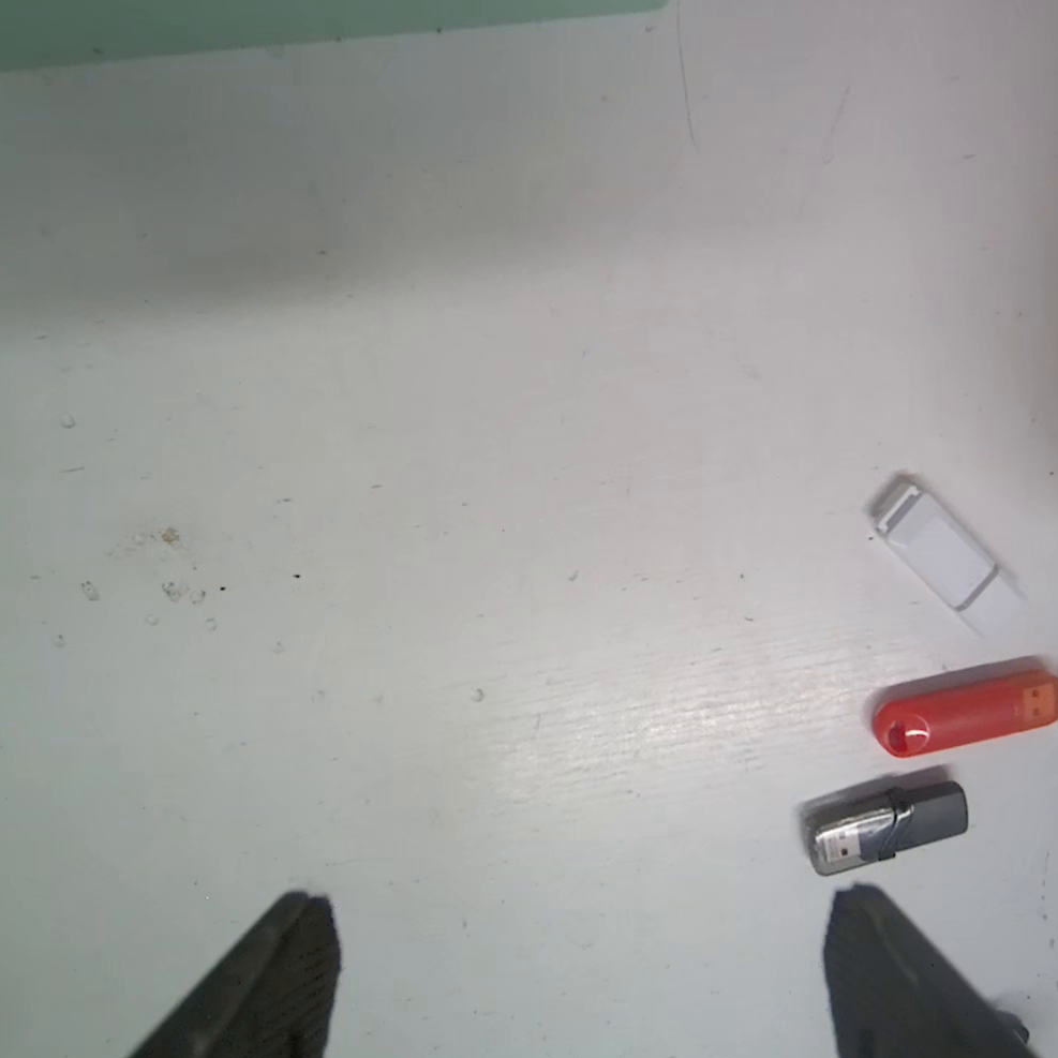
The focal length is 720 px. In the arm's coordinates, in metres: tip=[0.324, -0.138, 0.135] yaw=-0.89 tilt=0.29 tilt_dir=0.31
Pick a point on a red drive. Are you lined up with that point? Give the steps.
Red drive: pixel (968, 711)
Where the gripper would land: (549, 605)
Offset right in the picture ~ 0.135 m
Offset up in the picture ~ -0.037 m
Picture right, in the arm's axes = (cos(yaw), sin(yaw)) = (cos(-0.89), sin(-0.89)) = (0.629, -0.777)
Picture up, in the arm's axes = (-sin(yaw), cos(yaw)) = (0.777, 0.629)
Move = offset right * picture right + offset up * picture up = 0.135 * (0.629, -0.777) + (-0.037) * (0.777, 0.629) = (0.056, -0.128) m
New position = tip + move = (0.324, -0.138) + (0.056, -0.128) = (0.380, -0.266) m
Length of the move = sqrt(0.056**2 + (-0.128)**2) = 0.140 m
Lined up (within 0.02 m)? 0.140 >= 0.02, so no
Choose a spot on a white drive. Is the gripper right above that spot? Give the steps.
White drive: pixel (947, 553)
Where the gripper would land: (549, 605)
Offset right in the picture ~ 0.123 m
Offset up in the picture ~ 0.012 m
Picture right, in the arm's axes = (cos(yaw), sin(yaw)) = (cos(-0.89), sin(-0.89)) = (0.629, -0.777)
Picture up, in the arm's axes = (-sin(yaw), cos(yaw)) = (0.777, 0.629)
Move = offset right * picture right + offset up * picture up = 0.123 * (0.629, -0.777) + 0.012 * (0.777, 0.629) = (0.087, -0.088) m
New position = tip + move = (0.324, -0.138) + (0.087, -0.088) = (0.411, -0.226) m
Length of the move = sqrt(0.087**2 + (-0.088)**2) = 0.124 m
Lined up (within 0.02 m)? 0.124 >= 0.02, so no
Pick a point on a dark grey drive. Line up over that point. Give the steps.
Dark grey drive: pixel (889, 828)
Where the gripper would land: (549, 605)
Offset right in the picture ~ 0.111 m
Offset up in the picture ~ -0.074 m
Picture right, in the arm's axes = (cos(yaw), sin(yaw)) = (cos(-0.89), sin(-0.89)) = (0.629, -0.777)
Picture up, in the arm's axes = (-sin(yaw), cos(yaw)) = (0.777, 0.629)
Move = offset right * picture right + offset up * picture up = 0.111 * (0.629, -0.777) + (-0.074) * (0.777, 0.629) = (0.012, -0.133) m
New position = tip + move = (0.324, -0.138) + (0.012, -0.133) = (0.336, -0.271) m
Length of the move = sqrt(0.012**2 + (-0.133)**2) = 0.134 m
Already lined up (within 0.02 m)? 0.134 >= 0.02, so no
